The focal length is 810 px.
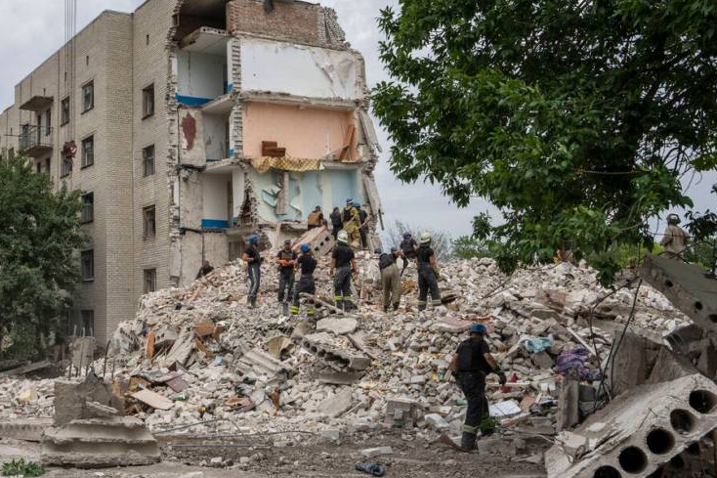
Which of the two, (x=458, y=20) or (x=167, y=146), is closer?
(x=458, y=20)

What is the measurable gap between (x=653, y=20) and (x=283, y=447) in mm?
7393

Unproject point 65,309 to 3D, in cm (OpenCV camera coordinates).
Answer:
(-1142, 275, 3222)

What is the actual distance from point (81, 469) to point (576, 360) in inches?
266

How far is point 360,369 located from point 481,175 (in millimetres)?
7245

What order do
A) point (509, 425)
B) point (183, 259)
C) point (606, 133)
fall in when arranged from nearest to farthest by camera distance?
point (606, 133), point (509, 425), point (183, 259)

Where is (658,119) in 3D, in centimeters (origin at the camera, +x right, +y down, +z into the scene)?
(288, -114, 757)

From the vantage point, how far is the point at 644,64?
7.82m

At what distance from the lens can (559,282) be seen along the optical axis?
17.7 m

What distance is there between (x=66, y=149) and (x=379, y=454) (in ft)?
91.0

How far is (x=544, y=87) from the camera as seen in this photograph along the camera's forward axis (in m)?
8.30

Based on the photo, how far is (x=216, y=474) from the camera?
30.6ft

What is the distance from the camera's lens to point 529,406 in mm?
11481

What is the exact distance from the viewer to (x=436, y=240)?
42.8 meters

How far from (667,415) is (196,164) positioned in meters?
25.3

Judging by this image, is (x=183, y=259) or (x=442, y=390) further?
(x=183, y=259)

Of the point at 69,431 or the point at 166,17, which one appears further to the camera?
the point at 166,17

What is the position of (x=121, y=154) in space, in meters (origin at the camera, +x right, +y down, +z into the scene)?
(-9.09, -3.23, 31.54)

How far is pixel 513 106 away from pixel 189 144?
23.0 m

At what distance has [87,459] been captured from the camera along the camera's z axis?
31.7 ft

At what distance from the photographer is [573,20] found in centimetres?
833

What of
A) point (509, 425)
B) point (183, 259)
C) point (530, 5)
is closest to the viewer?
point (530, 5)

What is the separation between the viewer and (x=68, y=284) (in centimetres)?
3077
